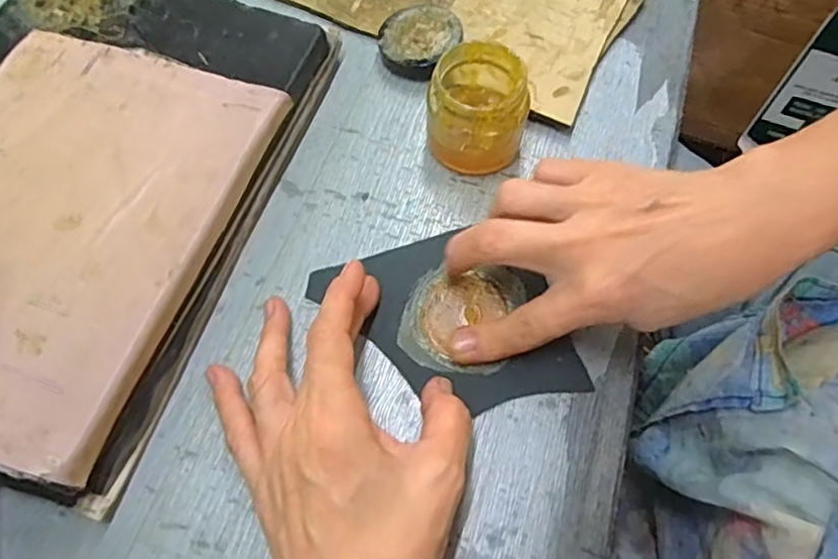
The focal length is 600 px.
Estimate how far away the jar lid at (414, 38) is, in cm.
41.9
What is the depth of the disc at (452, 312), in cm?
33.2
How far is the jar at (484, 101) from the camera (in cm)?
36.2
